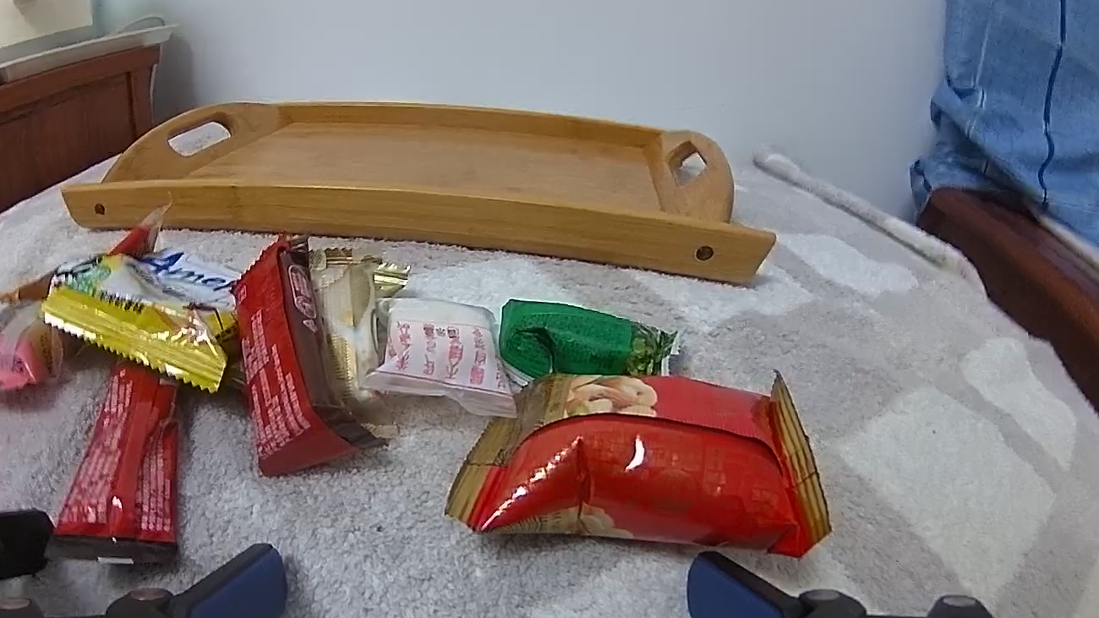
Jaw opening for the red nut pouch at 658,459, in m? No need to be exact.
0.04 m
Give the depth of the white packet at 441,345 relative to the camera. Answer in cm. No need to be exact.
19 cm
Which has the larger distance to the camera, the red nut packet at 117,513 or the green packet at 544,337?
The green packet
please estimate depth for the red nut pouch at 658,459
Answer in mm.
142 mm
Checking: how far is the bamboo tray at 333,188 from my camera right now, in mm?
273 mm
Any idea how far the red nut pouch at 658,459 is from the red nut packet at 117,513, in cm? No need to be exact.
14 cm
